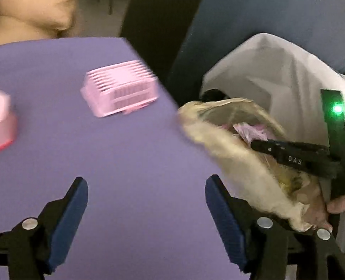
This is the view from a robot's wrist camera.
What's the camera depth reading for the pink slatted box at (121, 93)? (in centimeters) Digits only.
23.6

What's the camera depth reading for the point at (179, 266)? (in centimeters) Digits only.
16.4

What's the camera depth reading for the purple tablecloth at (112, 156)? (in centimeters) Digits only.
21.2

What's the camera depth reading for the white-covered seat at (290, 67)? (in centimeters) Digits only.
36.5

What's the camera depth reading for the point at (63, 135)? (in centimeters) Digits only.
20.6

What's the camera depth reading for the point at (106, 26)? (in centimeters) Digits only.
165.3

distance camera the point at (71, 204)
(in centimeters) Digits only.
8.5

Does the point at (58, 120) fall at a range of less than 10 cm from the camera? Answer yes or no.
no

